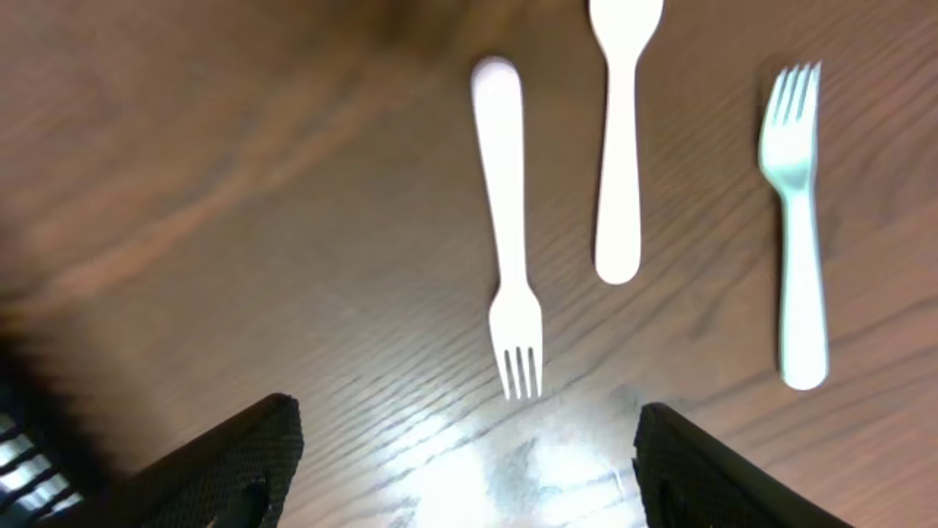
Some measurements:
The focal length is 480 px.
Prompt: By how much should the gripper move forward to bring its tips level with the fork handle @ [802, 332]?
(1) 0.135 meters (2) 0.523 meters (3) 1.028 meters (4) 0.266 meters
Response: (1) 0.135 meters

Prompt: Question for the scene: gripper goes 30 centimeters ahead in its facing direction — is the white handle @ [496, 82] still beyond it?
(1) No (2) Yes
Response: (1) No

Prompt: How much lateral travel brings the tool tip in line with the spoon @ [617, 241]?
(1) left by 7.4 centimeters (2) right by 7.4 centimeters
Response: (2) right by 7.4 centimeters

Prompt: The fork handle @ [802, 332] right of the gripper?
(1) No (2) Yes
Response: (2) Yes

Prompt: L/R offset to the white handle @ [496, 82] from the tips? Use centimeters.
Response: Right by 1.3 centimeters

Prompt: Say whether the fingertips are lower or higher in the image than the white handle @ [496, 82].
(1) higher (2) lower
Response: (2) lower

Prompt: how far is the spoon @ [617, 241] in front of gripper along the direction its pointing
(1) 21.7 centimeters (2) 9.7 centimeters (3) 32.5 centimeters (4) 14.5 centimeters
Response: (4) 14.5 centimeters

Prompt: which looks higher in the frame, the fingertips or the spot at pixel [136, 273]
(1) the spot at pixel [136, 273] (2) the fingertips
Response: (1) the spot at pixel [136, 273]

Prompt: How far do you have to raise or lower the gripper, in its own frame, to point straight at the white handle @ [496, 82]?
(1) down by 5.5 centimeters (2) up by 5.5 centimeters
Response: (2) up by 5.5 centimeters

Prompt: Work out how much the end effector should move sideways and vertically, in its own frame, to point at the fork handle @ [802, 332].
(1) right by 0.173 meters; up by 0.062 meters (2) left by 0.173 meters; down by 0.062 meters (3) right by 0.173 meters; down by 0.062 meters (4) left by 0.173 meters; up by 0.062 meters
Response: (3) right by 0.173 meters; down by 0.062 meters

